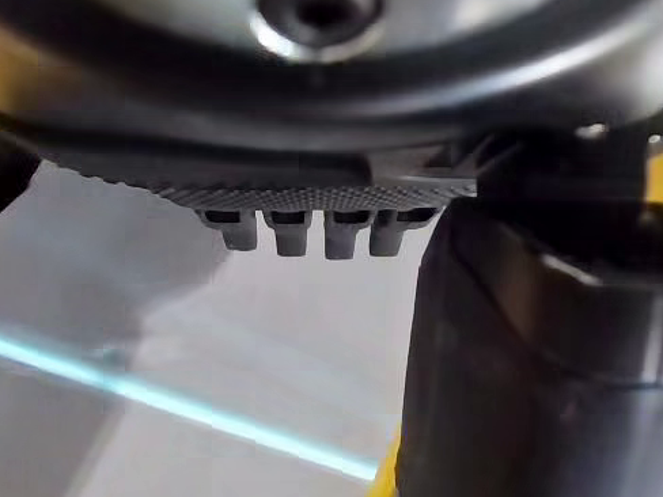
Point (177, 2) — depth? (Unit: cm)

4.3 cm

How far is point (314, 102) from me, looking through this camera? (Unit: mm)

50 mm

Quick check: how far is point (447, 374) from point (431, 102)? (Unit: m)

0.039 m

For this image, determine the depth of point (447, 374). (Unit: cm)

6.2 cm

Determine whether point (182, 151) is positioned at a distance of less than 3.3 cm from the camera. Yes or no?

no

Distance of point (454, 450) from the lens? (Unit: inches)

2.4 in

